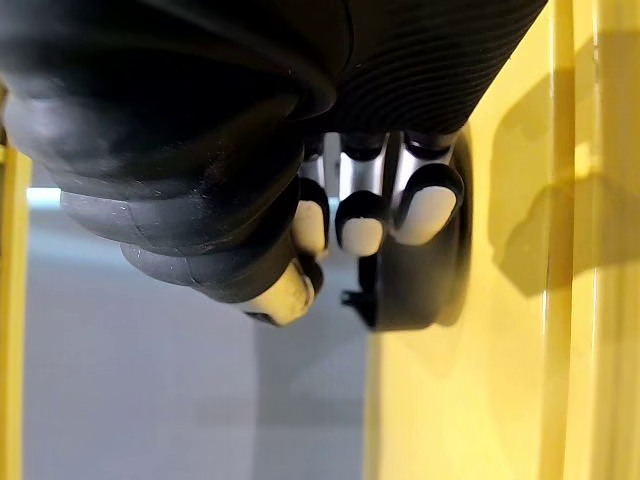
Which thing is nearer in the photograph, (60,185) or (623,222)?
(60,185)

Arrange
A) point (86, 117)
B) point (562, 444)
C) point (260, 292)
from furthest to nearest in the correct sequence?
1. point (562, 444)
2. point (260, 292)
3. point (86, 117)

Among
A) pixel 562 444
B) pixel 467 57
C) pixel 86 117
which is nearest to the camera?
pixel 86 117

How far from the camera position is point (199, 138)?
1.73 inches

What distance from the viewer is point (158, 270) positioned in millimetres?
76

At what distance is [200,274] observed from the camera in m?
0.073

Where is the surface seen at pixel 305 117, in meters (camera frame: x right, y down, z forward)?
(-0.002, -0.035, 0.077)

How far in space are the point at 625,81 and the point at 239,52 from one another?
0.151 m

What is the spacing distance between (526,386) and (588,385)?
29 millimetres

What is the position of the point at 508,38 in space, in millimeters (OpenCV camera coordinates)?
(40, -44, 61)

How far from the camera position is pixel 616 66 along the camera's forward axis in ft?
0.365

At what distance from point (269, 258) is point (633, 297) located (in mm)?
138

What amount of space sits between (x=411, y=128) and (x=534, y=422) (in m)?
0.141

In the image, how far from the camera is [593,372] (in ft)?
0.373

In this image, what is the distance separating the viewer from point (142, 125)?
0.040 metres

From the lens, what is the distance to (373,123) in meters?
0.086

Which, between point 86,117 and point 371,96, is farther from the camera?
point 371,96

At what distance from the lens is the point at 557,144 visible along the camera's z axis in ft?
0.415

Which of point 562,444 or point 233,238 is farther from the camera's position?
point 562,444

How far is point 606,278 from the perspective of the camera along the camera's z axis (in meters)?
0.114

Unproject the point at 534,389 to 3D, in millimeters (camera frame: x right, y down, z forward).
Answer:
(101, 62, 136)
